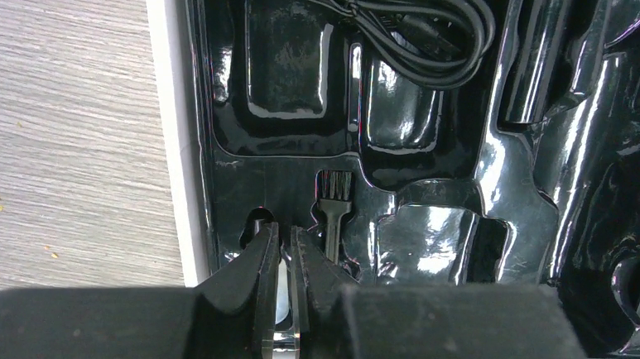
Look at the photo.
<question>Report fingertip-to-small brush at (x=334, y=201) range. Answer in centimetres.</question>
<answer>It's 2.6 centimeters.</answer>
